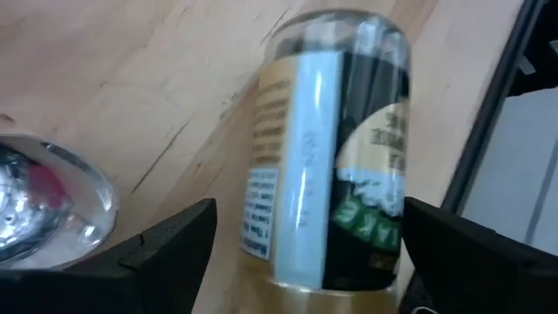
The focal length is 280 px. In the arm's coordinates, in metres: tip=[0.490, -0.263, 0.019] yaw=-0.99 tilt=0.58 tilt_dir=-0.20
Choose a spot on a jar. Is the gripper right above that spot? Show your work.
Jar: pixel (336, 148)
Spot straight below the gripper: (307, 208)
Offset right in the image ≈ -0.007 m, after correcting for the viewing angle (in raw pixels, the point is right of the landing spot)
Offset up in the image ≈ 0.020 m
Image right, in the arm's axes = (cos(yaw), sin(yaw)) = (cos(-0.99), sin(-0.99)) = (0.549, -0.836)
Image up, in the arm's axes = (-sin(yaw), cos(yaw)) = (0.836, 0.549)
Move = offset right × image right + offset up × image up = -0.007 × (0.549, -0.836) + 0.020 × (0.836, 0.549) = (0.013, 0.017) m
Target = tip + move = (0.490, -0.263) + (0.013, 0.017) = (0.503, -0.246) m
Length of the move = √(0.013² + 0.017²) = 0.021 m
Lined up (within 0.02 m)? 0.021 ≥ 0.02, so no
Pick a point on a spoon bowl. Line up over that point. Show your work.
Spoon bowl: pixel (44, 205)
Spot straight below the gripper: (307, 208)
Offset right in the image ≈ -0.082 m
Offset up in the image ≈ 0.005 m
Image right, in the arm's axes = (cos(yaw), sin(yaw)) = (cos(-0.99), sin(-0.99)) = (0.549, -0.836)
Image up, in the arm's axes = (-sin(yaw), cos(yaw)) = (0.836, 0.549)
Move = offset right × image right + offset up × image up = -0.082 × (0.549, -0.836) + 0.005 × (0.836, 0.549) = (-0.041, 0.071) m
Target = tip + move = (0.490, -0.263) + (-0.041, 0.071) = (0.449, -0.192) m
Length of the move = √((-0.041)² + 0.071²) = 0.082 m
Lined up already (within 0.02 m)? 0.082 ≥ 0.02, so no
